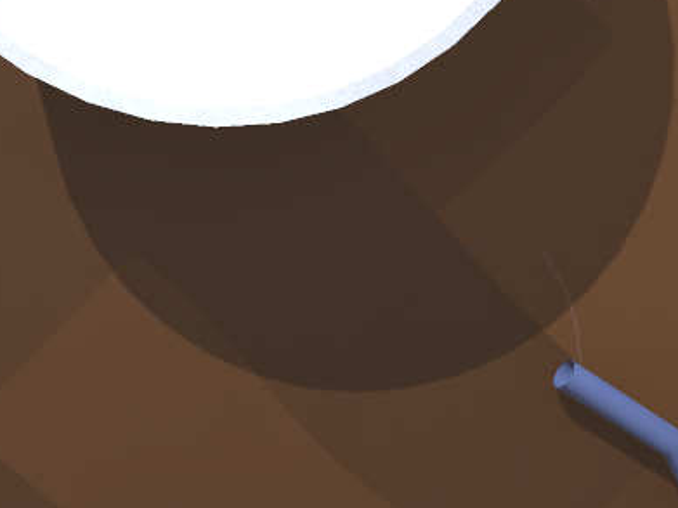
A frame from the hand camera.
**Question:** Work out how far pixel 474,40 is from the camera's viewpoint.
**Answer:** about 6.8 in

**Question:** From this vantage point, how far off is pixel 70,273?
**Answer:** about 7.0 in

**Question:** Give the depth of pixel 117,71 relative to the camera.
**Answer:** about 5.7 in

